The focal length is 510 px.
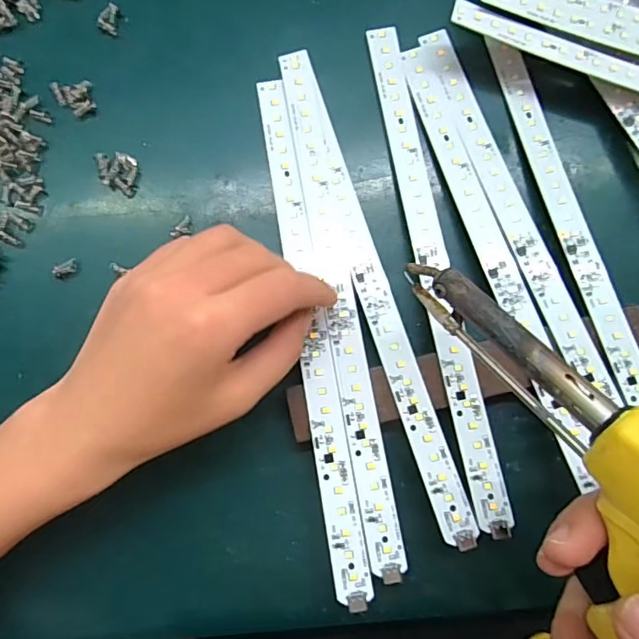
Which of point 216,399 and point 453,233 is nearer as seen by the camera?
point 216,399

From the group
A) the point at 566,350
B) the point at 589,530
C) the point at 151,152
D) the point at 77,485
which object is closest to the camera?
the point at 589,530

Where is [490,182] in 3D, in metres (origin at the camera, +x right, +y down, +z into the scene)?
(0.097, -0.078, 0.288)

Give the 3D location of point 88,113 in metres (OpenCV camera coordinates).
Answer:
(-0.135, -0.121, 0.296)

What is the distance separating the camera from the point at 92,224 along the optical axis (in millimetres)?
291

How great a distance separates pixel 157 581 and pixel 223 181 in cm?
22.8

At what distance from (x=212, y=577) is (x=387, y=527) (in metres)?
0.10

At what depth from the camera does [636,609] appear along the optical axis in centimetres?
15.6

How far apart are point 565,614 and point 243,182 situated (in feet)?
0.84

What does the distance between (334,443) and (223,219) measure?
140 mm

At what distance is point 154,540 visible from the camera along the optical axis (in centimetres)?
27.5

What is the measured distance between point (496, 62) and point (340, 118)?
0.10 metres

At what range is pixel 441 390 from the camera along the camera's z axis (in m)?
0.26

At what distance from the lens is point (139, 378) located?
0.646ft

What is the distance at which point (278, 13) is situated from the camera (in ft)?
1.00

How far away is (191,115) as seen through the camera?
29.9cm

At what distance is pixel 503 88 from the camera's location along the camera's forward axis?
29.9 cm

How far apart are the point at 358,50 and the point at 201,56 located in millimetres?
94

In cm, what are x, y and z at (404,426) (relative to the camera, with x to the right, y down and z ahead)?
(4.4, 5.5, 26.0)

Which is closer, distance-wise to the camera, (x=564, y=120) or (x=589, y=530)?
(x=589, y=530)

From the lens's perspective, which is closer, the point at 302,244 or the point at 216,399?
the point at 216,399

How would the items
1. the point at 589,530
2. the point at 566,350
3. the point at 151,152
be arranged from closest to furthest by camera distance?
the point at 589,530 → the point at 566,350 → the point at 151,152

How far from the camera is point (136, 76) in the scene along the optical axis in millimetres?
301
